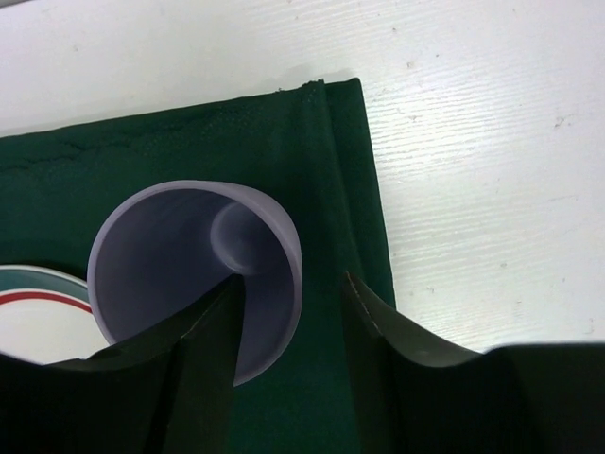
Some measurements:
[request] Can the camera see the cup right now? Yes or no?
[reply] yes
